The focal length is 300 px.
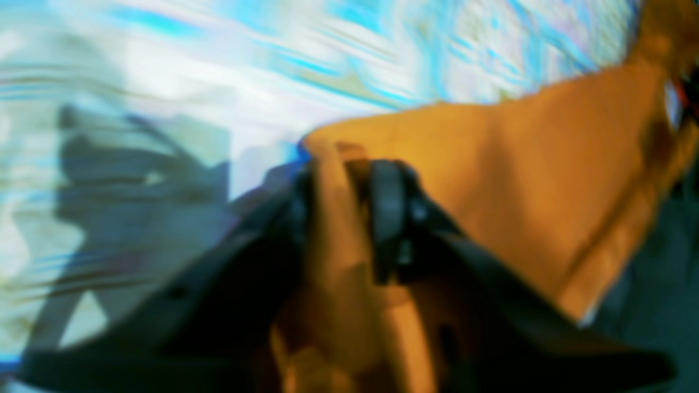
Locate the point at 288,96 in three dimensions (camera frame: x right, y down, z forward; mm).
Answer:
(-28, -44, 125)

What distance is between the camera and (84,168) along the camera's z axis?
0.300ft

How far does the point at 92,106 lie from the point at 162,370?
9.3 cm

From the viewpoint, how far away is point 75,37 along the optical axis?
89 millimetres

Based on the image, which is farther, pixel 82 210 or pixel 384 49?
pixel 384 49

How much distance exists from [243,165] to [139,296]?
0.06 m

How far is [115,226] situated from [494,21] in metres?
0.23

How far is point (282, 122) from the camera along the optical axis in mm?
124

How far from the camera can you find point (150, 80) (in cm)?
10.0

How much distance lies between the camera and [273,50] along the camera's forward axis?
0.12 meters

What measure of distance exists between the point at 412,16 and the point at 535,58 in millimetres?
120

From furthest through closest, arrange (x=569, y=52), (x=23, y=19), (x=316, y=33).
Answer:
(x=569, y=52), (x=316, y=33), (x=23, y=19)

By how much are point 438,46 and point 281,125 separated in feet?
0.35

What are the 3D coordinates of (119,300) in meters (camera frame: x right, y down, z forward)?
(-0.077, 0.033, 0.096)

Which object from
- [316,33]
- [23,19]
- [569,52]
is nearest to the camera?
[23,19]

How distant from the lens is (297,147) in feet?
0.42

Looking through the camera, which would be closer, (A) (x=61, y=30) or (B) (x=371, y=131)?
(A) (x=61, y=30)

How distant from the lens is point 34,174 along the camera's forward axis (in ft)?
0.28

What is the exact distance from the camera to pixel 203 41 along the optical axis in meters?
0.11

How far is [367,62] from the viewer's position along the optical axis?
0.15 meters

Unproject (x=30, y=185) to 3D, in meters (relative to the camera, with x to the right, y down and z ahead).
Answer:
(-0.095, -0.004, 0.085)

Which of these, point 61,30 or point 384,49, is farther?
point 384,49
